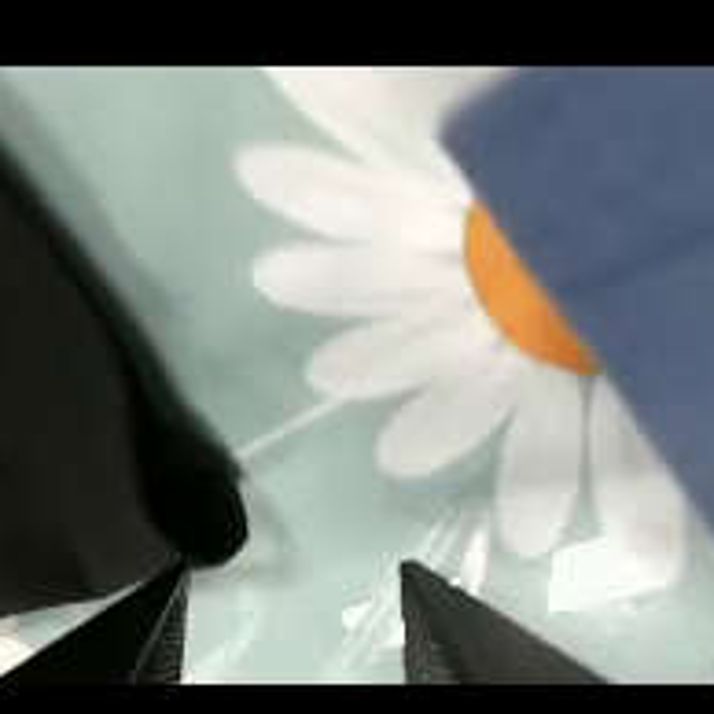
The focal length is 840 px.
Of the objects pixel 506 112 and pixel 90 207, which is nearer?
pixel 506 112

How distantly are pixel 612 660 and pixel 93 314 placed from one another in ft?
0.468

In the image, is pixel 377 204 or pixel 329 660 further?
pixel 329 660

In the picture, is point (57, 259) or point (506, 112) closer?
point (506, 112)

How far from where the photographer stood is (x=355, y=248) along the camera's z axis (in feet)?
0.522

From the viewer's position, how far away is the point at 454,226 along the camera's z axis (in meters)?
0.147

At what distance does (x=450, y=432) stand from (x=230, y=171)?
0.220ft

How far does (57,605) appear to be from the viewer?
10.71 inches

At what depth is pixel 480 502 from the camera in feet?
0.582

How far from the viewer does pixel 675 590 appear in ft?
0.547

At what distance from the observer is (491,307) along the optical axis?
15.2cm

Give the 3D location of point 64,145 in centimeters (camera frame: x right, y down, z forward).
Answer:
(-6.2, -4.5, 17.9)

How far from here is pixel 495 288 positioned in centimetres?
15.0

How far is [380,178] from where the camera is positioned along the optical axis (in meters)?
0.149

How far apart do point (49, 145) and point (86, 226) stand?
0.061 feet

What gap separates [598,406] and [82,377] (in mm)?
131

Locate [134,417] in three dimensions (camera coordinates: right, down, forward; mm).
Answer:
(-58, 16, 215)

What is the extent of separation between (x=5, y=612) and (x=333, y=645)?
133 mm

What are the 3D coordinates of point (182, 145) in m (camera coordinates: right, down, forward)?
(-0.034, -0.041, 0.166)

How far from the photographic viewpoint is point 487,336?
0.511 ft

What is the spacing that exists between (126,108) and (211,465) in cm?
8.9
